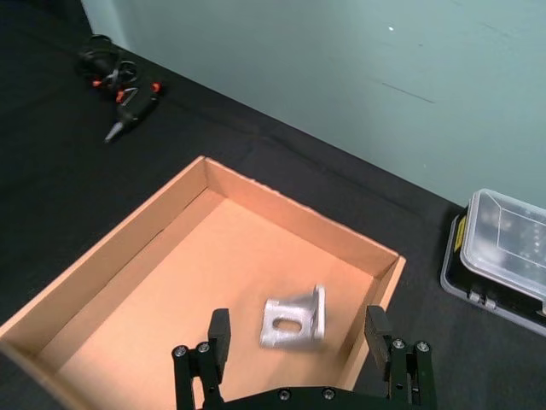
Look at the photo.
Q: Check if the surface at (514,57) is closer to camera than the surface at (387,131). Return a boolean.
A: true
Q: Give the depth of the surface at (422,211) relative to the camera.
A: 34.7 cm
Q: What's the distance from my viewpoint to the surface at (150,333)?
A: 24.6 cm
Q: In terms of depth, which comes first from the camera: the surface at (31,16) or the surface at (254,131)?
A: the surface at (254,131)
